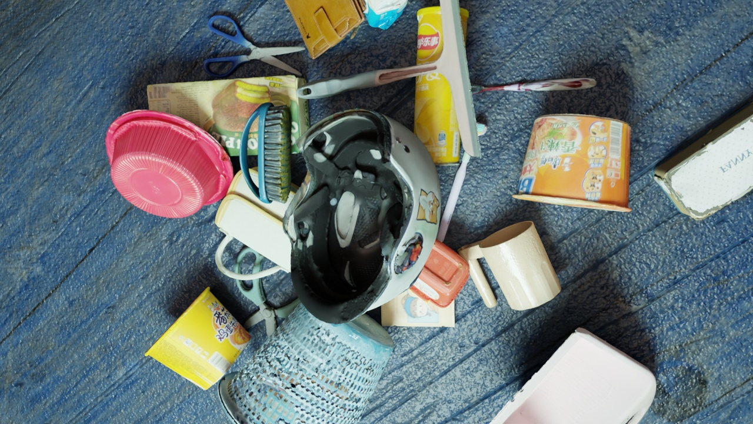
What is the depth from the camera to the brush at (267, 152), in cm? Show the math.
Edge pixels: (265, 102), (265, 203)
True size parallel to the image plane ≈ 14.2 cm
Size in pixels = 203 − 102 = 101 px
Focal length ≈ 540 px
Depth = focal length × true size ÷ size in pixels = 540 × 14.2 ÷ 101 = 75.9 cm
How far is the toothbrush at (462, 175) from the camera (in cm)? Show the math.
Edge pixels: (482, 123), (436, 239)
True size parallel to the image plane ≈ 18.6 cm
Size in pixels = √((482 − 436)² + (239 − 123)²) = 125 px
Depth = focal length × true size ÷ size in pixels = 540 × 18.6 ÷ 125 = 80.4 cm
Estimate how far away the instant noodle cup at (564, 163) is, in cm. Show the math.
Edge pixels: (512, 196), (628, 196)
True size parallel to the image plane ≈ 15.5 cm
Size in pixels = 628 − 512 = 116 px
Depth = focal length × true size ÷ size in pixels = 540 × 15.5 ÷ 116 = 72.2 cm
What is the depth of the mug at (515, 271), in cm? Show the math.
Edge pixels: (494, 232), (529, 309)
True size parallel to the image plane ≈ 12.3 cm
Size in pixels = √((529 − 494)² + (309 − 232)²) = 85 px
Depth = focal length × true size ÷ size in pixels = 540 × 12.3 ÷ 85 = 78.1 cm
